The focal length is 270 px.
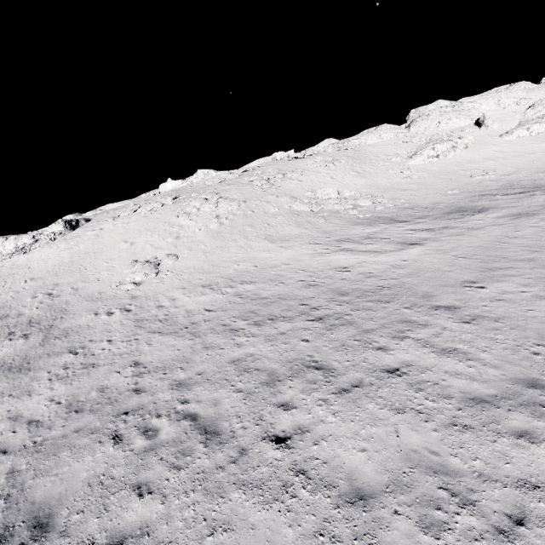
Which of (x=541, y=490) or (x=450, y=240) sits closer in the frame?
(x=541, y=490)

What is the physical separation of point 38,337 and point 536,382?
22650mm

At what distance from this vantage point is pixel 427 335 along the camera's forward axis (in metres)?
10.1

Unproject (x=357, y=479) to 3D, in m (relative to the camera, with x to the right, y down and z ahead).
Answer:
(1.89, 4.60, 6.07)

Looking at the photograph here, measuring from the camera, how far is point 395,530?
5.13m

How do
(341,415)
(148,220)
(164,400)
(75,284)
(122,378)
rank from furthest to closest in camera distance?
1. (148,220)
2. (75,284)
3. (122,378)
4. (164,400)
5. (341,415)

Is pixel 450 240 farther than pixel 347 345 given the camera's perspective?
Yes

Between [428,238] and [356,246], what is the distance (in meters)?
4.88

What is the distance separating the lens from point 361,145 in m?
54.0

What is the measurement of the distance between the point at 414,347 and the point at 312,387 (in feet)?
13.1

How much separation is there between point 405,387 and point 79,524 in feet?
29.3

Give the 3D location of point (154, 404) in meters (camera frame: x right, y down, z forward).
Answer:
(-4.08, 4.59, 9.44)

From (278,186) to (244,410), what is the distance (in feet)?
102

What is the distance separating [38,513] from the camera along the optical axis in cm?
664

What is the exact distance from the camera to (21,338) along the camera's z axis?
16141mm

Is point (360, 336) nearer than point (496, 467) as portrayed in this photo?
No

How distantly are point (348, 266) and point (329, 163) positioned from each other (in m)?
29.5

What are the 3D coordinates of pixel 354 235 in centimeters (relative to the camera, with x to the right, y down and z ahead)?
(690, -311, 2288)

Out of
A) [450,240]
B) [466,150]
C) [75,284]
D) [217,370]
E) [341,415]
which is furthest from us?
[466,150]

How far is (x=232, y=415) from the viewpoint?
830 cm

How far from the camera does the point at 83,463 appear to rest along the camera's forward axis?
7.75 meters

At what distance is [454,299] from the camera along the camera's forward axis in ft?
38.9

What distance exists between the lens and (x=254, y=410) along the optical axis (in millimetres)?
8336
